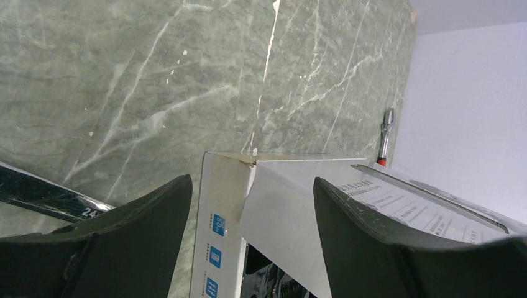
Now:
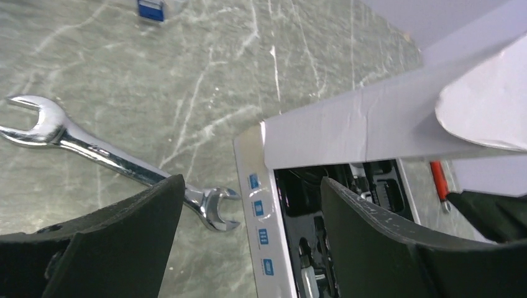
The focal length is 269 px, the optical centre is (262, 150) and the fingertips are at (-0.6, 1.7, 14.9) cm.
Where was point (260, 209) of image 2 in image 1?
[216, 259]
